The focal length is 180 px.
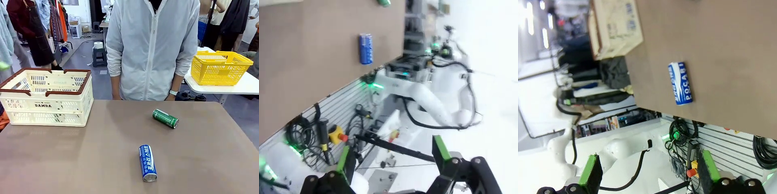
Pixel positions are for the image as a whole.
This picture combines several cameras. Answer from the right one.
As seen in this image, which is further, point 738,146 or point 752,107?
point 738,146

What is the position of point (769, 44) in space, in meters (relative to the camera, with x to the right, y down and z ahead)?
(0.227, -0.098, 0.275)

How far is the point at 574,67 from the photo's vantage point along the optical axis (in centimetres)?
178.1

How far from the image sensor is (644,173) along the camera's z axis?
5.986ft

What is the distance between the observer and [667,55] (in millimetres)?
653

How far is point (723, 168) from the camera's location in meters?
0.698

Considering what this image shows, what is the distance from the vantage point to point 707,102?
503 millimetres

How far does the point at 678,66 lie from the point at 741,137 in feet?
1.101

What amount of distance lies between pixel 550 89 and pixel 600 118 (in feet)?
2.605

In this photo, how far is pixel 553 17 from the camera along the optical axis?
2178 mm

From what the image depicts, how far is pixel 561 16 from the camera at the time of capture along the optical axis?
222.7 centimetres

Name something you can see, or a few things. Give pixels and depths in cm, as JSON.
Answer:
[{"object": "blue can", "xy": [680, 83], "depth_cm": 54.5}]

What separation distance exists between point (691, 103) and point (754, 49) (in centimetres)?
30.0

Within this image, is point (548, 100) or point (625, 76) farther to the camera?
point (548, 100)

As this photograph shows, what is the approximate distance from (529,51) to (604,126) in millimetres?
1513

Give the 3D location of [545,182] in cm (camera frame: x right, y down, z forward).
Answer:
(-99.8, 84.3, 144.9)

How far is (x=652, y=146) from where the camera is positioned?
3.321 ft

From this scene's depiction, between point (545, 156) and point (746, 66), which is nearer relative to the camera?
point (746, 66)
